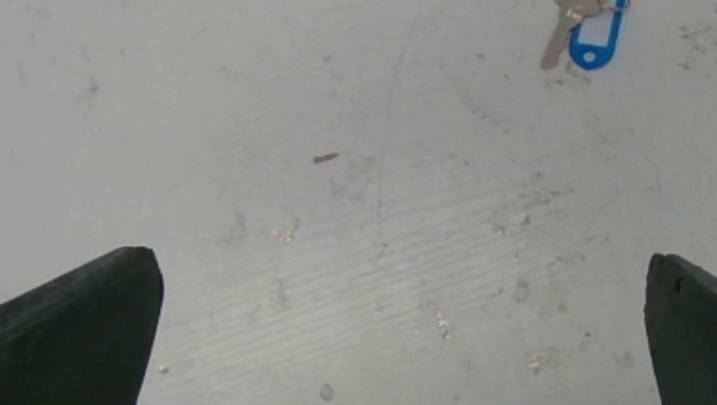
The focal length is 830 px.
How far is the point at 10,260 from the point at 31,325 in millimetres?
333

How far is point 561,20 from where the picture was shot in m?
0.399

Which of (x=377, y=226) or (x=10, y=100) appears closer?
(x=377, y=226)

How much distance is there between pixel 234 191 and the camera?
40.6 cm

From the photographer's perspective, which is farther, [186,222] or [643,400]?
[186,222]

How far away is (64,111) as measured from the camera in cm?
42.6

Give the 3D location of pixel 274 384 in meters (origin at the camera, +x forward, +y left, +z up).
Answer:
(0.386, 0.038, -0.083)

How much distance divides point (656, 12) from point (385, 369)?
21.6cm

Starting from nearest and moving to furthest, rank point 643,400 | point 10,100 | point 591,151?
point 643,400
point 591,151
point 10,100

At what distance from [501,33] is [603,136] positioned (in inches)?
2.81

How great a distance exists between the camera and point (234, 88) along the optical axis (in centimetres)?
41.6

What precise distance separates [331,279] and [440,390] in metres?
0.071

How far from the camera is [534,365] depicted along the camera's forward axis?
371 mm

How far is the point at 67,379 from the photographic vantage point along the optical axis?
0.117 metres

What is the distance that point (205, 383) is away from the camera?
391 millimetres

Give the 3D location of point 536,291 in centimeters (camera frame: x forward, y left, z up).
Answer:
(37.7, -8.2, -4.1)

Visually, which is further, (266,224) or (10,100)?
(10,100)

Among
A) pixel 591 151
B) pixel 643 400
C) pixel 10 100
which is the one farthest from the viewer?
pixel 10 100

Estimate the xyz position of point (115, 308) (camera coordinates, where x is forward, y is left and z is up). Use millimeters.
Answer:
(133, 37, -16)

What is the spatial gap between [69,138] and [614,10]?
0.278 metres

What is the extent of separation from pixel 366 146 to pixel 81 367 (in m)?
0.288

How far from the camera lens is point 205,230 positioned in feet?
1.327

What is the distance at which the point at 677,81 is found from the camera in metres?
0.385
